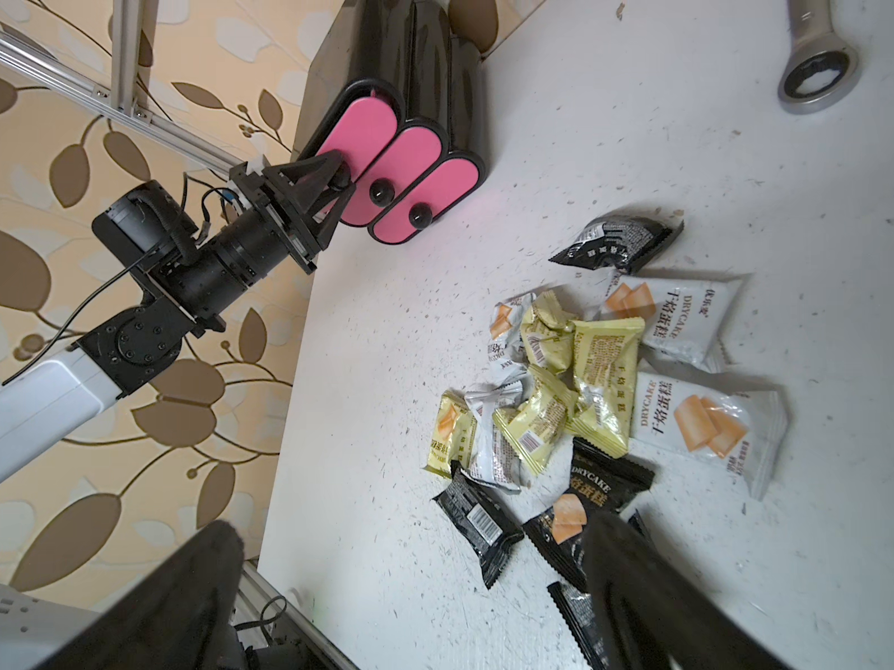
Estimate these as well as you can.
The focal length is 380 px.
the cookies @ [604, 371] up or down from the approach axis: down
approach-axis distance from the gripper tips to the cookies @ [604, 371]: 15.6 centimetres
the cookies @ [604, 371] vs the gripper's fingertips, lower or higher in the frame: higher
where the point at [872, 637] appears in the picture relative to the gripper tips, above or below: below
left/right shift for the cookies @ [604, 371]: 13.4 centimetres to the right
